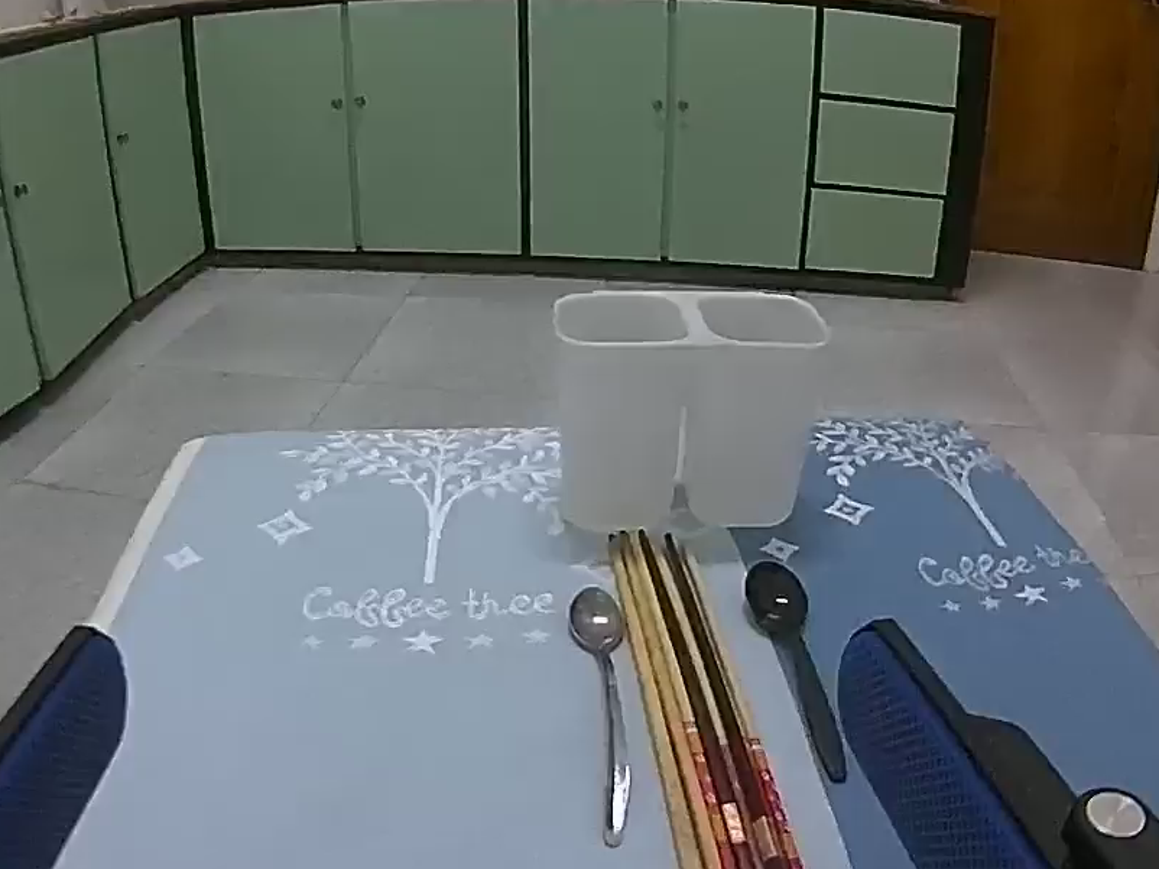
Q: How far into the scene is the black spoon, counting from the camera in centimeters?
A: 39.1 cm
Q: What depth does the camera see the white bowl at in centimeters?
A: Not in view
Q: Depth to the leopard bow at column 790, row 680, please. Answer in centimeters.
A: Not in frame
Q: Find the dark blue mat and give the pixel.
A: column 989, row 593
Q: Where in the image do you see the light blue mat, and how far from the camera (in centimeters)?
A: column 338, row 839, 31.9 cm
